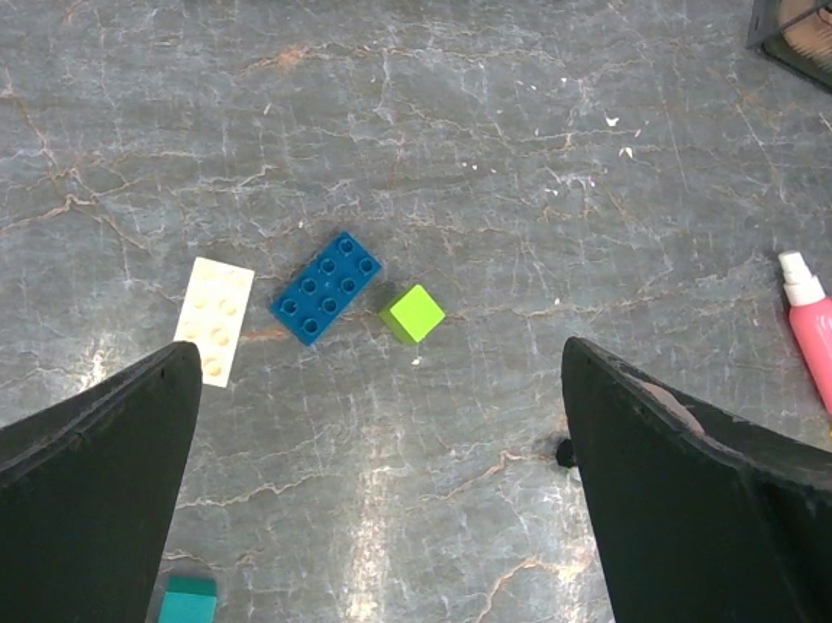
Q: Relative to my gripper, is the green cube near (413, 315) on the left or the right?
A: right
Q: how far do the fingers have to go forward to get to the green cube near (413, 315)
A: 12.9 centimetres
